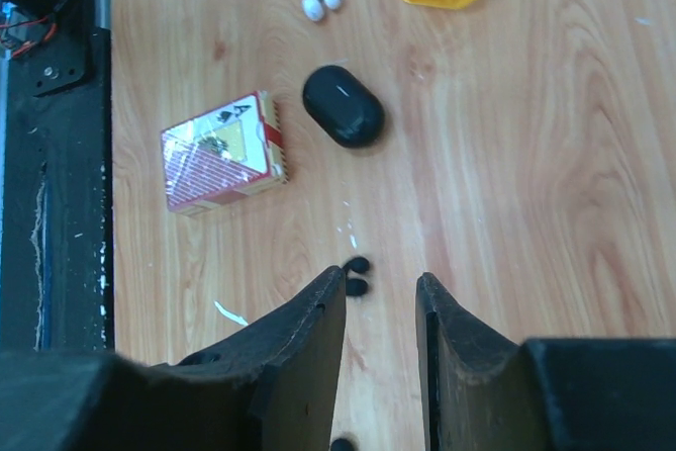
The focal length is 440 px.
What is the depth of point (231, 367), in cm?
6.9
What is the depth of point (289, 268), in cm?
30.0
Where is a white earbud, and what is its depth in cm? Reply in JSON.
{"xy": [313, 14], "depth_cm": 31.4}
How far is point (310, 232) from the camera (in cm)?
29.9
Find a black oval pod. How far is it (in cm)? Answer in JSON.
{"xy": [340, 102], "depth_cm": 28.0}
